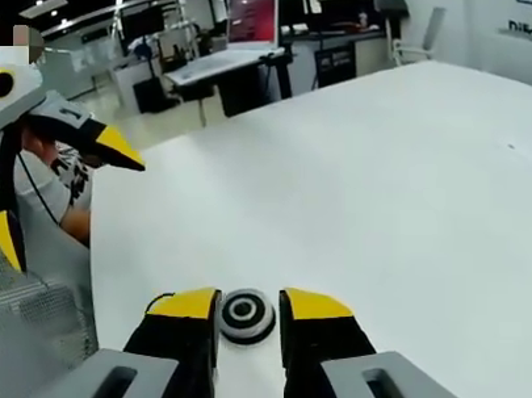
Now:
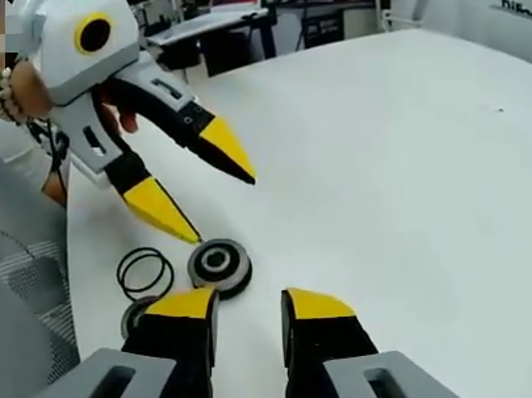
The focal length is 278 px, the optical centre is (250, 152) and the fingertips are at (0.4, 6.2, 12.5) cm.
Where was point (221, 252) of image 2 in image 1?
[247, 303]
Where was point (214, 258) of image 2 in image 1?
[241, 307]
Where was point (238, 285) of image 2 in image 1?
[262, 332]
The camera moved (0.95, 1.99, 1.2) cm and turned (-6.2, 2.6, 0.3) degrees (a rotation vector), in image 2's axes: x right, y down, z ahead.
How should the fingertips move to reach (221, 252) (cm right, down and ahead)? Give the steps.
Match in image 1: (247, 303)
Lens distortion: too large to triangulate
Depth by eye ≈ 17.9 cm
Right of the camera ≈ -2.0 cm
Down from the camera ≈ 6.8 cm
From the fingertips = (right, down, depth) − fingertips = (-2.0, 6.8, 17.9) − (0.4, 6.2, 12.5) = (-2.4, 0.6, 5.4) cm
Between the fingers? no
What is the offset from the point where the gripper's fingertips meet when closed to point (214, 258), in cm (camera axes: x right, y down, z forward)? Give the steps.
Match in image 1: (241, 307)
Lens distortion: too large to triangulate
Depth by eye ≈ 17.7 cm
Right of the camera ≈ -2.4 cm
Down from the camera ≈ 7.1 cm
From the fingertips = (right, down, depth) − fingertips = (-2.4, 7.1, 17.7) − (0.4, 6.2, 12.5) = (-2.8, 0.9, 5.2) cm
Between the fingers? no
